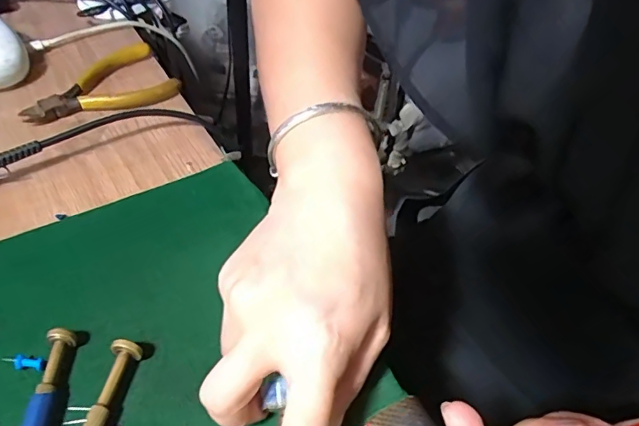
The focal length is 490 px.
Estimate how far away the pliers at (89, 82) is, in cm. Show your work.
Edge pixels: (33, 124), (170, 79)
True span parallel to the image plane ≈ 11.9 cm
Span in the image = sqrt((170 - 33)^2 + (124 - 79)^2) = 144 px
Distance = focal length * true span / span in the image = 490 * 11.9 / 144 = 40.5 cm
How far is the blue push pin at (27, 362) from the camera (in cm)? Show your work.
Edge pixels: (3, 359), (45, 365)
True span parallel to the image plane ≈ 2.2 cm
Span in the image = sqrt((45 - 3)^2 + (365 - 359)^2) = 42 px
Distance = focal length * true span / span in the image = 490 * 2.2 / 42 = 25.7 cm
